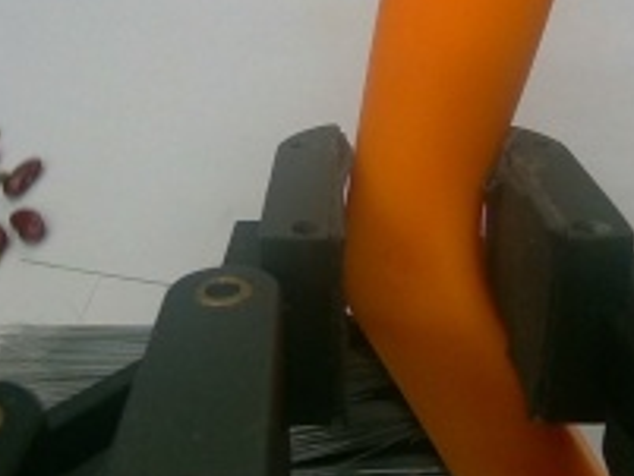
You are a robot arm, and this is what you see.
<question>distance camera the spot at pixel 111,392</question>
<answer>The camera is 7.5 centimeters from the spot at pixel 111,392.</answer>
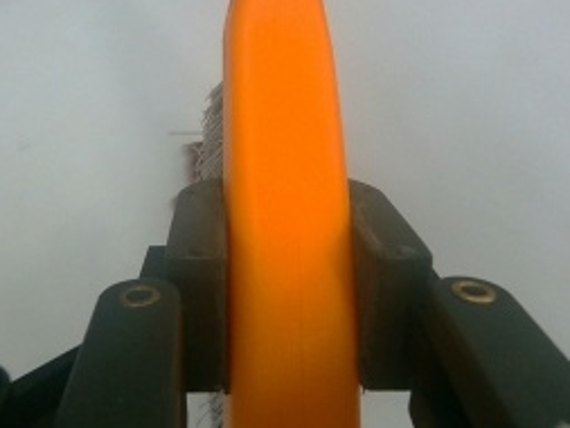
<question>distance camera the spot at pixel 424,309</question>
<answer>The camera is 7.6 centimeters from the spot at pixel 424,309.</answer>
